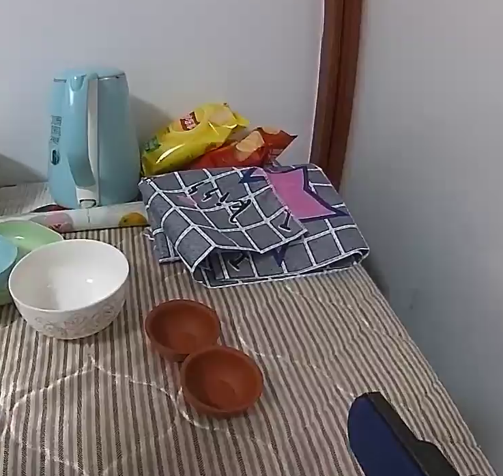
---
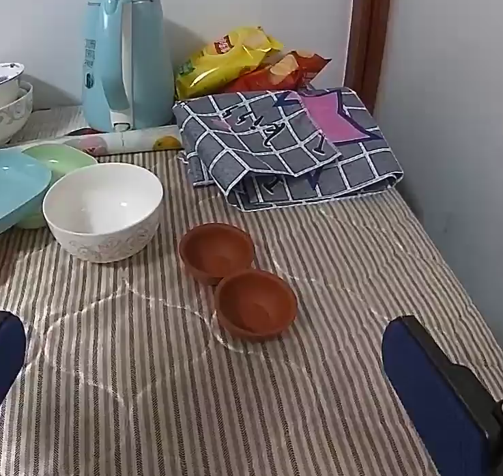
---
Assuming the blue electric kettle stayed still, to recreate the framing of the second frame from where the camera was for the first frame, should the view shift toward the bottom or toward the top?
toward the bottom

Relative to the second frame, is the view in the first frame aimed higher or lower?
higher

